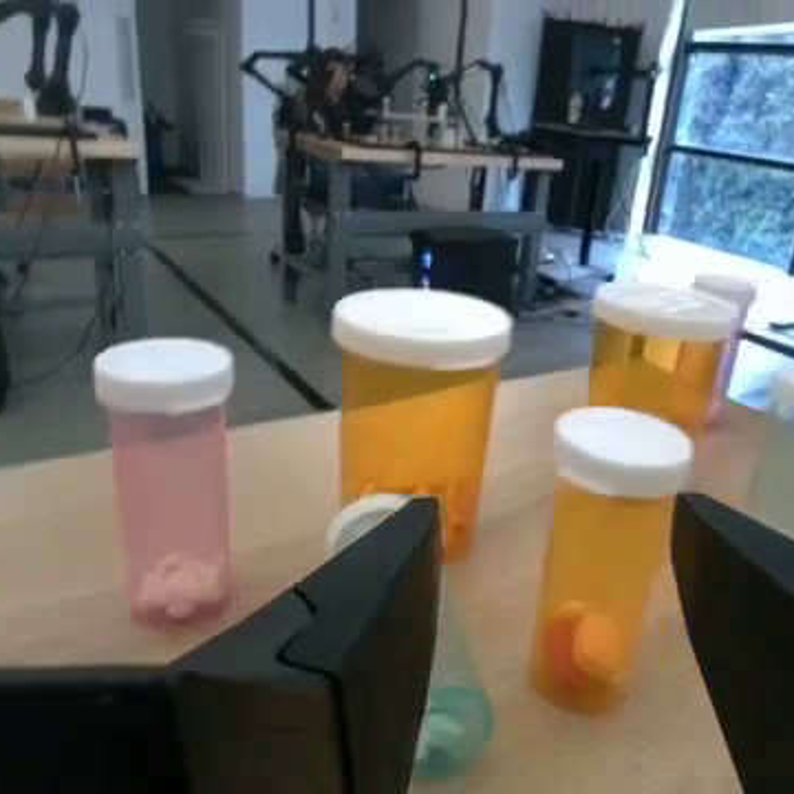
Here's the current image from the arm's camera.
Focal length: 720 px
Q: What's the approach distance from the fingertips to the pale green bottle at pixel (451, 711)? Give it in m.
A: about 0.02 m
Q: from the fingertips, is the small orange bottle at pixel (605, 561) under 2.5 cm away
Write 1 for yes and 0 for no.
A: 0
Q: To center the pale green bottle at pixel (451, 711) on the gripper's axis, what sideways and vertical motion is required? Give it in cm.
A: left: 2 cm / down: 6 cm
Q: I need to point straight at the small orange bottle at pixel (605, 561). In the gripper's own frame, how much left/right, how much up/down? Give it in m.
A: right: 0.01 m / down: 0.02 m
